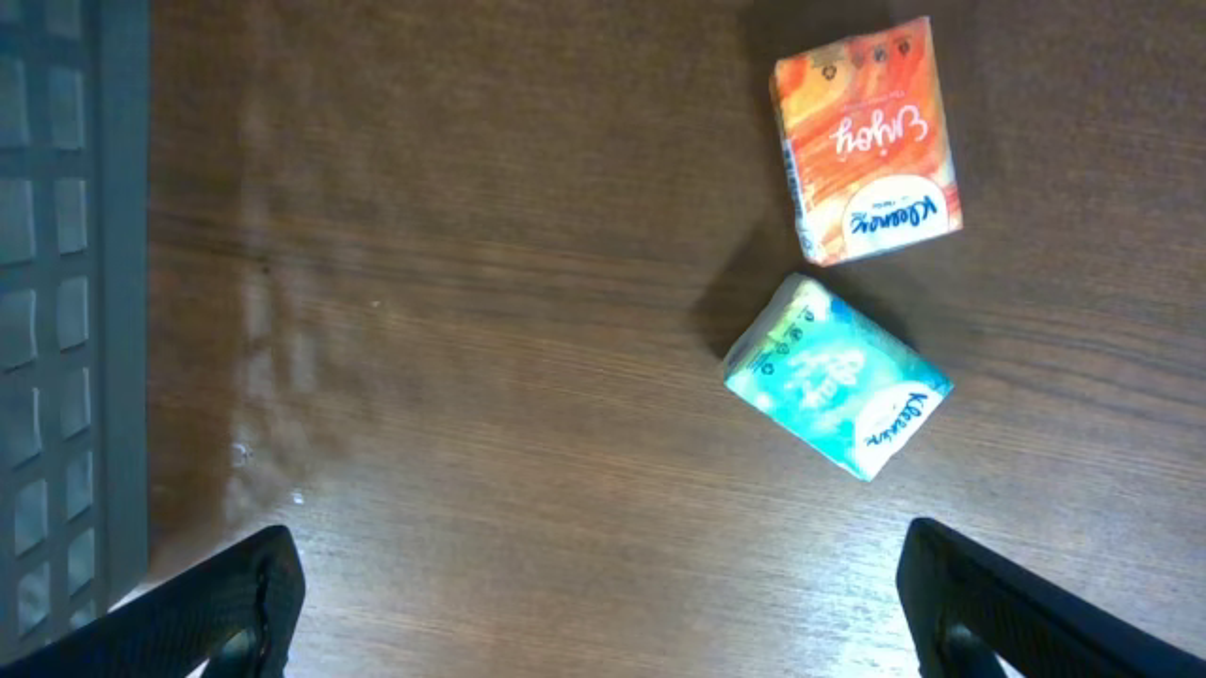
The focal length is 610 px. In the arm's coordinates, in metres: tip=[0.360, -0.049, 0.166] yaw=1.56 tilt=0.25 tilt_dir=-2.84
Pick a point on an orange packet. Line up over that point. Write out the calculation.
Orange packet: pixel (856, 93)
Where the gripper would land: (635, 330)
Gap right in the picture ≈ 0.077 m
Gap up in the picture ≈ 0.092 m
Picture right, in the arm's axes = (cos(yaw), sin(yaw)) = (cos(1.56), sin(1.56)) = (0.011, 1.000)
Picture up, in the arm's axes = (-sin(yaw), cos(yaw)) = (-1.000, 0.011)
Move = gap right × picture right + gap up × picture up = 0.077 × (0.011, 1.000) + 0.092 × (-1.000, 0.011) = (-0.091, 0.078) m
New position = tip + move = (0.360, -0.049) + (-0.091, 0.078) = (0.269, 0.029) m
Length of the move = √((-0.091)² + 0.078²) = 0.120 m
Lined up before the move (within 0.02 m)? 0.120 ≥ 0.02, so no
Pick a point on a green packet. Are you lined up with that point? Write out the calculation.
Green packet: pixel (818, 368)
Where the gripper would land: (635, 330)
Gap right in the picture ≈ 0.072 m
Gap up in the picture ≈ -0.007 m
Picture right, in the arm's axes = (cos(yaw), sin(yaw)) = (cos(1.56), sin(1.56)) = (0.011, 1.000)
Picture up, in the arm's axes = (-sin(yaw), cos(yaw)) = (-1.000, 0.011)
Move = gap right × picture right + gap up × picture up = 0.072 × (0.011, 1.000) + (-0.007) × (-1.000, 0.011) = (0.008, 0.072) m
New position = tip + move = (0.360, -0.049) + (0.008, 0.072) = (0.368, 0.023) m
Length of the move = √(0.008² + 0.072²) = 0.072 m
Lined up (within 0.02 m)? 0.072 ≥ 0.02, so no
